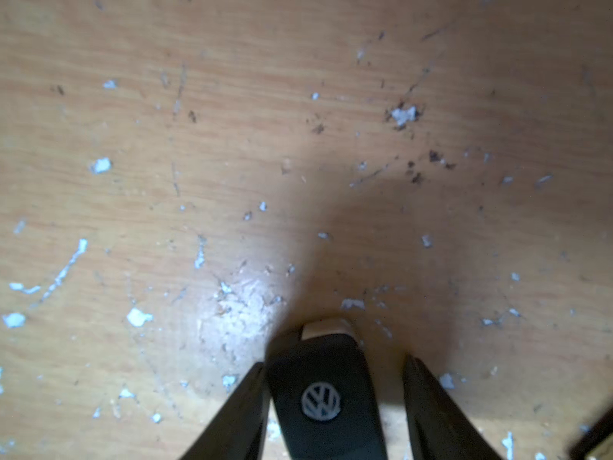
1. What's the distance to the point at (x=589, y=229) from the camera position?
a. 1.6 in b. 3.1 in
b
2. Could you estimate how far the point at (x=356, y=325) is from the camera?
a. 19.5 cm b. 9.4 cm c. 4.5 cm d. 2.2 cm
b
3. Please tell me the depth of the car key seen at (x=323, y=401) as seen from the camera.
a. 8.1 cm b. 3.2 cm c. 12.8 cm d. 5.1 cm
a
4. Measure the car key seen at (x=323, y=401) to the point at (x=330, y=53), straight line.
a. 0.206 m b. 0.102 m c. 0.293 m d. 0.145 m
b
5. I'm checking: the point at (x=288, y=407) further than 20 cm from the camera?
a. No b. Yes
a
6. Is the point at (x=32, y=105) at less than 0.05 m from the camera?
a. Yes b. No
b
